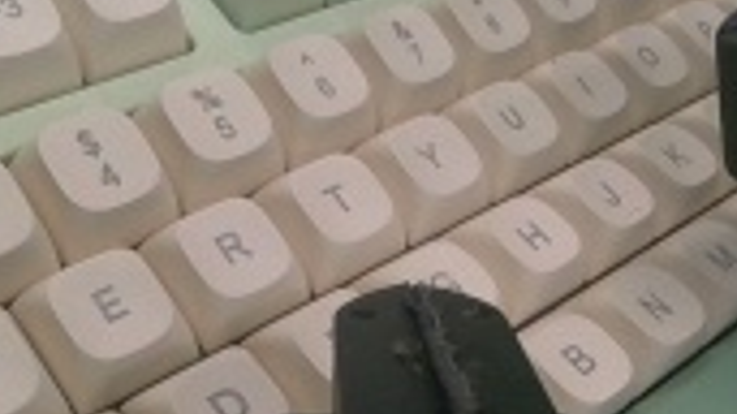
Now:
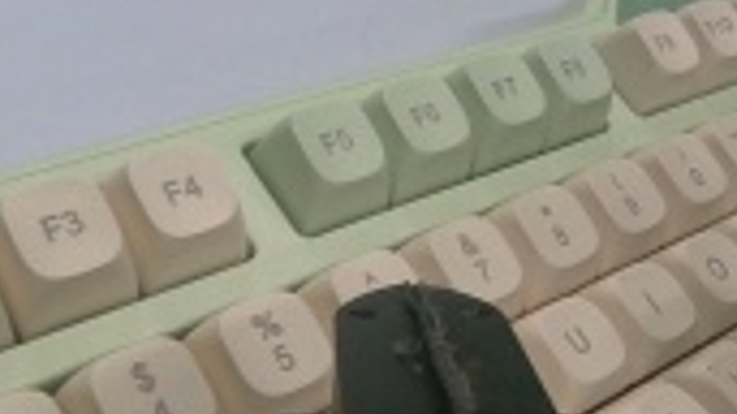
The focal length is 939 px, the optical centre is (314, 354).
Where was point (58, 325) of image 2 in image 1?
[4, 109]
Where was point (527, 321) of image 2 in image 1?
[462, 104]
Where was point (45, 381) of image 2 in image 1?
out of view
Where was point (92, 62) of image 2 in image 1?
out of view
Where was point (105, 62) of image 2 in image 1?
out of view
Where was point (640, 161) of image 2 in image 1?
out of view
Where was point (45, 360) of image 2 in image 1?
out of view
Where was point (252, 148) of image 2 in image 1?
out of view
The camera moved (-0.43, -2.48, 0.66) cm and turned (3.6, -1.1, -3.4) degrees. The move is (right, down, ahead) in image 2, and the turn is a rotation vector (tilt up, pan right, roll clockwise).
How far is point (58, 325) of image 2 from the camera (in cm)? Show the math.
In image 1: (4, 109)
Lens distortion: small
With the camera's turn undone = (4, 109) rotated by (-3.6, 1.1, 3.4) degrees = (41, 155)
Shift in y = 155 - 325 = -170 px
Pixels from centre = 155 - 354 = -199 px
Depth = (focal length × move down - pixels from centre × move ahead) / shift = (939 × (-2.48) - (-199) × 0.66) / (-170) = (-2328.72 - (-131.34)) / (-170) = -2197.38 / (-170) = 12.9 cm
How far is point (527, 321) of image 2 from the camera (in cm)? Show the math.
In image 1: (462, 104)
Lens distortion: small
With the camera's turn undone = (462, 104) rotated by (-3.6, 1.1, 3.4) degrees = (491, 175)
Shift in y = 175 - 321 = -146 px
Pixels from centre = 175 - 354 = -179 px
Depth = (focal length × move down - pixels from centre × move ahead) / shift = (939 × (-2.48) - (-179) × 0.66) / (-146) = (-2328.72 - (-118.14)) / (-146) = -2210.58 / (-146) = 15.1 cm
